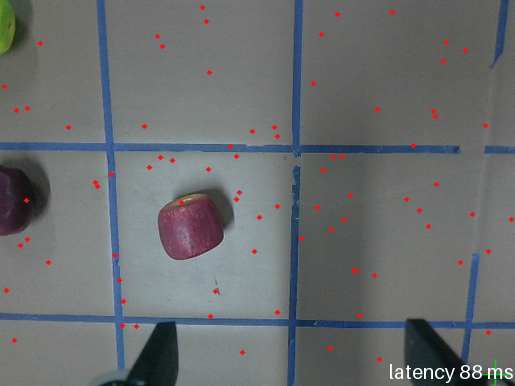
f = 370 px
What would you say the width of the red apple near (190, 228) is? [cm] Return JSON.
{"estimate_cm": 7.7}
